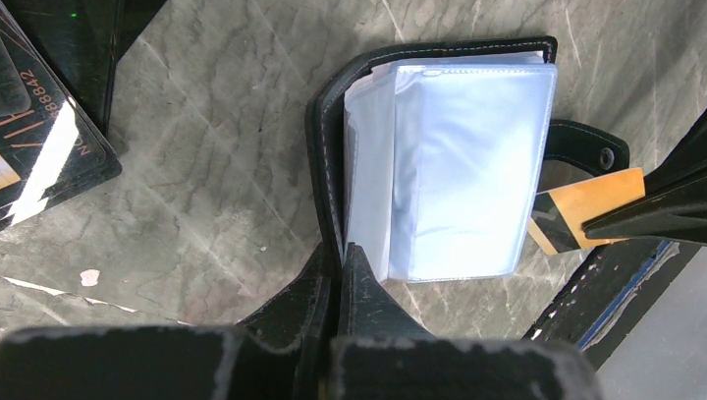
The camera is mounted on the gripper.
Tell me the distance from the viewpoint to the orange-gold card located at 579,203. 194 mm
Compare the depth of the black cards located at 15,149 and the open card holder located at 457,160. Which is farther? the open card holder
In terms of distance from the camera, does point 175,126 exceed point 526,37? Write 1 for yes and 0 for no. 0
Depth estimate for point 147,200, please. 144 mm
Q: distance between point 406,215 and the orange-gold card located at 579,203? 87 mm
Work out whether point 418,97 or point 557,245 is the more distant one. point 557,245
